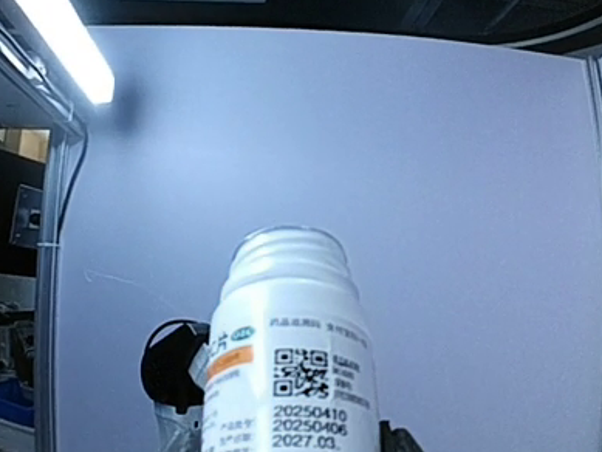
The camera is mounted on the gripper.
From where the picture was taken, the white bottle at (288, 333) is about 89 mm away.
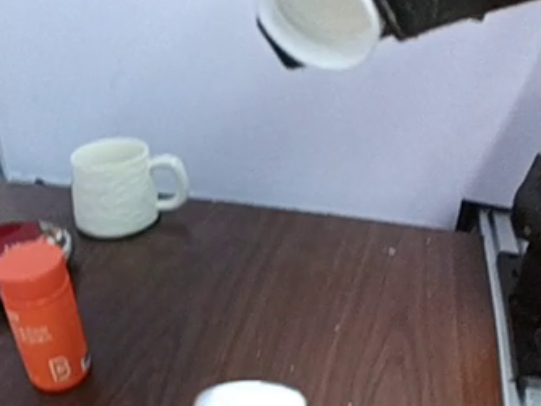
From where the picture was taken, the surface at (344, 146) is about 674 mm away.
